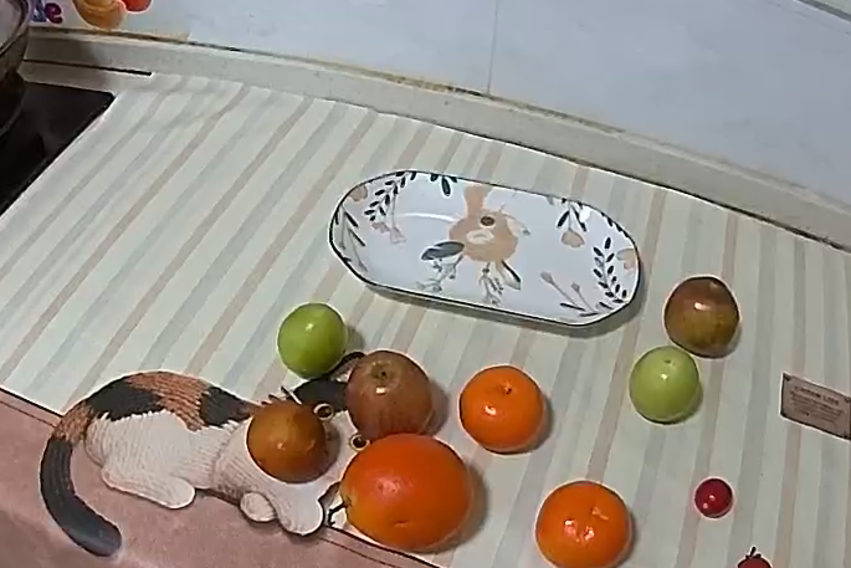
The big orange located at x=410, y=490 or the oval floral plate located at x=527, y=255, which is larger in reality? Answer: The oval floral plate.
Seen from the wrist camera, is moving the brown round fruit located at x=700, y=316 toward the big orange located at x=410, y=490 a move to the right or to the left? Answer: Left.
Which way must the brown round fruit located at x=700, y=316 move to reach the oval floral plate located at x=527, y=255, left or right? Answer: Left.
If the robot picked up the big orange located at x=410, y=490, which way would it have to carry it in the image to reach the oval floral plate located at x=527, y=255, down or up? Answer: Up.
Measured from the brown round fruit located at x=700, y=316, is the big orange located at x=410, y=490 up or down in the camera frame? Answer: Down.
